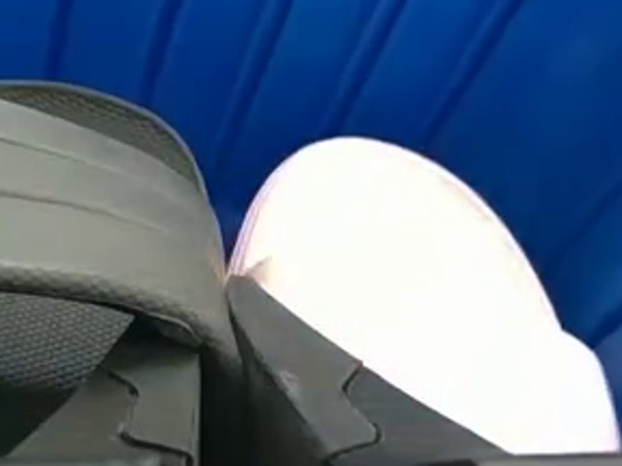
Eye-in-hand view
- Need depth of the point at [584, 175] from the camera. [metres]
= 0.229
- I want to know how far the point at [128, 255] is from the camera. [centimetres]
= 8.8
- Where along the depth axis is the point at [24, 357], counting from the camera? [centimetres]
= 11.9
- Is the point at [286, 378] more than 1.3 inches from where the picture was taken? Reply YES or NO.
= YES
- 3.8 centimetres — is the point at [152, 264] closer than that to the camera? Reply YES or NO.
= NO
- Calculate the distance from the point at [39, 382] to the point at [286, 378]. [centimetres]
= 6.3
